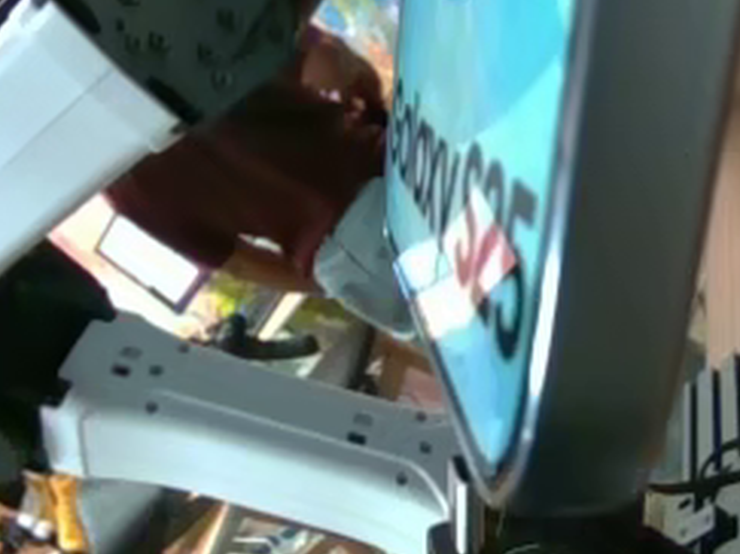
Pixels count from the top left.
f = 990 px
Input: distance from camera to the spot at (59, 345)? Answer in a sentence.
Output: Seen from the camera, the spot at (59, 345) lies at a depth of 17.1 inches.
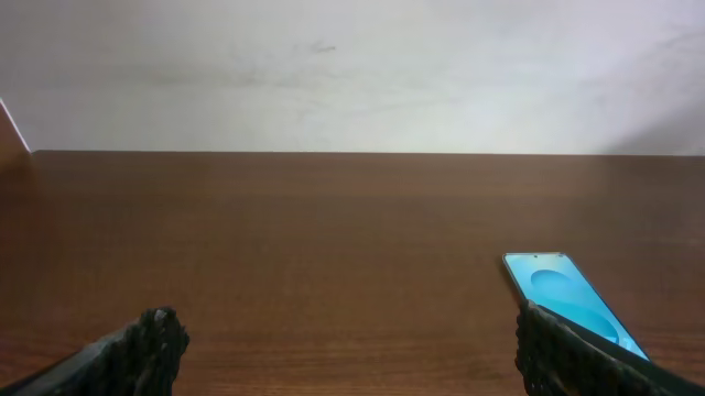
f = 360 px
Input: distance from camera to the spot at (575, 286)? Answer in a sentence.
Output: Seen from the camera, the spot at (575, 286) lies at a depth of 13.2 inches.
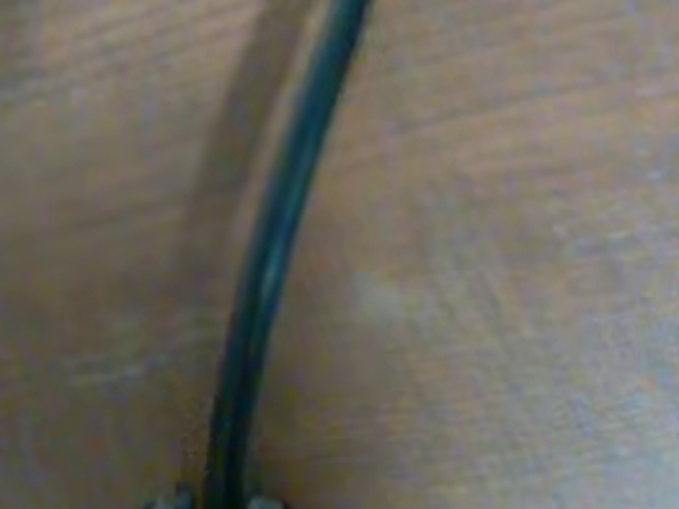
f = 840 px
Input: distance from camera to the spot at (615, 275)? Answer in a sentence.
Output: Seen from the camera, the spot at (615, 275) lies at a depth of 4.0 inches.
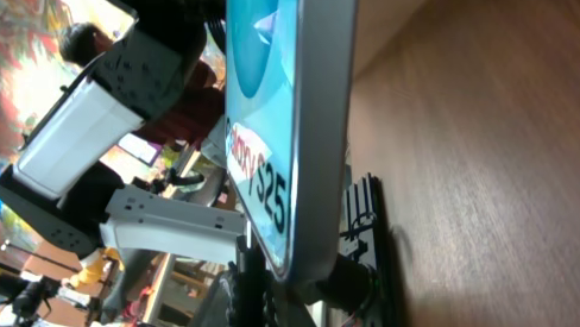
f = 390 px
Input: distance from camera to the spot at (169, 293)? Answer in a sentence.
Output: Seen from the camera, the spot at (169, 293) lies at a depth of 58.5 inches.
